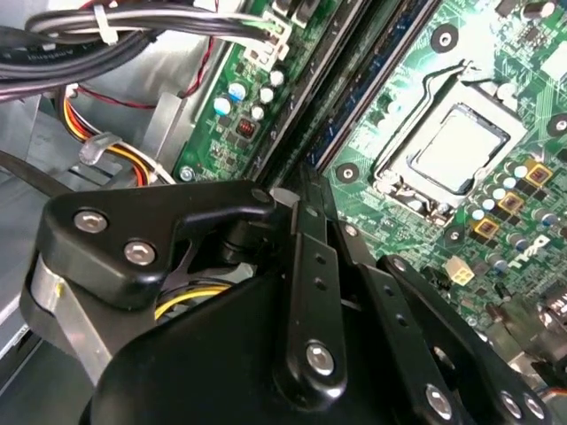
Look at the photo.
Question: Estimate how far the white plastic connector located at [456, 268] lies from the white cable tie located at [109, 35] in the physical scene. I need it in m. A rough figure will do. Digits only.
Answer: 0.20

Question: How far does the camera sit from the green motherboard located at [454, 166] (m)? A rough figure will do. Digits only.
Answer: 0.18

